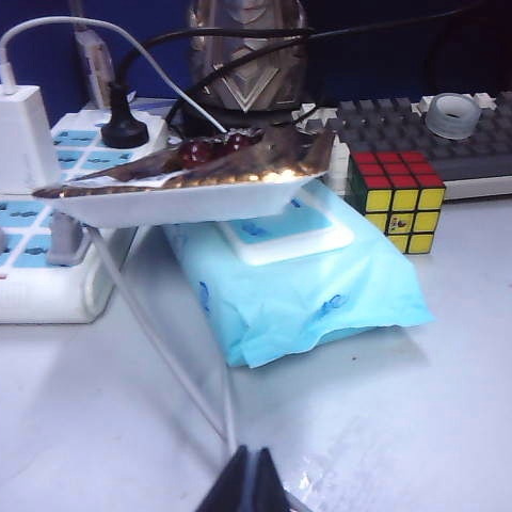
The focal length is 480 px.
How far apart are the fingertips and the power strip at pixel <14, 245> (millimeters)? 267 mm
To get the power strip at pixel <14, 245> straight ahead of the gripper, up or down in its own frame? down
